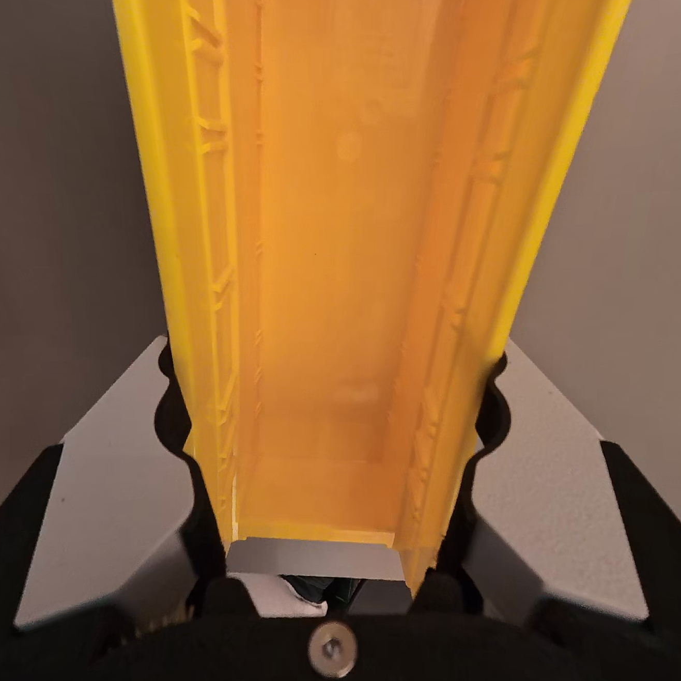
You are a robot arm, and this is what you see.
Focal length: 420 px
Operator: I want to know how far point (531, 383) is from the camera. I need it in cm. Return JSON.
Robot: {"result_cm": 10.2}
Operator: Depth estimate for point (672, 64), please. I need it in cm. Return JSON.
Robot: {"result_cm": 24.3}
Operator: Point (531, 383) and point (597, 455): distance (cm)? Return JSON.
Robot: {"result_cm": 2.5}
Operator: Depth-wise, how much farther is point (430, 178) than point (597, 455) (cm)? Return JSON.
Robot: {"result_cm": 11.3}
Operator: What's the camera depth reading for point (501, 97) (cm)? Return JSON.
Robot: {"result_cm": 12.5}
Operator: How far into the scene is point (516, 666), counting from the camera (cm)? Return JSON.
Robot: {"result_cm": 4.7}
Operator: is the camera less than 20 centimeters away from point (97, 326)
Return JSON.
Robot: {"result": false}
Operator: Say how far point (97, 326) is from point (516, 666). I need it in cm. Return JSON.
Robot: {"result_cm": 33.4}
